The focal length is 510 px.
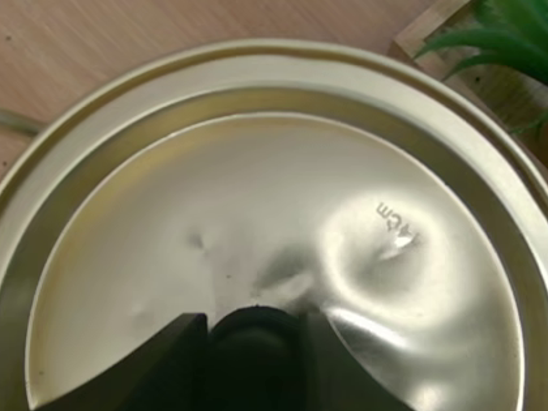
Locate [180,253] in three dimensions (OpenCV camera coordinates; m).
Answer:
(-0.025, 0.013, 0.138)

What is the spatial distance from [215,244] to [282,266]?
0.74 inches

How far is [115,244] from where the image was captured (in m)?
0.14

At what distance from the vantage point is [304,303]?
132mm

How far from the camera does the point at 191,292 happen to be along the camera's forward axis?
0.14 m

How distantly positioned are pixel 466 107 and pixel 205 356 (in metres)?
0.09

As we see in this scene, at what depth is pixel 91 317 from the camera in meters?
0.14

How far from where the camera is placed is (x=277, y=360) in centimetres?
11.0

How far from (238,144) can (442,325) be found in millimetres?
73

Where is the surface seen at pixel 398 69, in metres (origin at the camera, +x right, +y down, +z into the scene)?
(0.033, -0.036, 0.134)

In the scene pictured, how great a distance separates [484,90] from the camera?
7.81 inches

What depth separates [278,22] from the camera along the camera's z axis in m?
0.22

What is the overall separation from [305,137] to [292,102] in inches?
0.41

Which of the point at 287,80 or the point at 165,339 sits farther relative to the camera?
the point at 287,80

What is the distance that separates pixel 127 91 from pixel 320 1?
113 millimetres

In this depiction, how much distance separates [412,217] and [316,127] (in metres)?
0.04

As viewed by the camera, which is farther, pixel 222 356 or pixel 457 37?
pixel 457 37

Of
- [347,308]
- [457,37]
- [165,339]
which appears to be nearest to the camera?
[165,339]

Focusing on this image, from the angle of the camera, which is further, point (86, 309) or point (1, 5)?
point (1, 5)

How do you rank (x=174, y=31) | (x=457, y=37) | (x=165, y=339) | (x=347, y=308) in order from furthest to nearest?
1. (x=174, y=31)
2. (x=457, y=37)
3. (x=347, y=308)
4. (x=165, y=339)

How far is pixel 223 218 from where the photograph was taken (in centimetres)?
13.7

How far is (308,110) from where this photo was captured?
14.0 centimetres

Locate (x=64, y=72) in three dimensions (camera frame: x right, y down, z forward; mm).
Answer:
(-90, -57, 224)
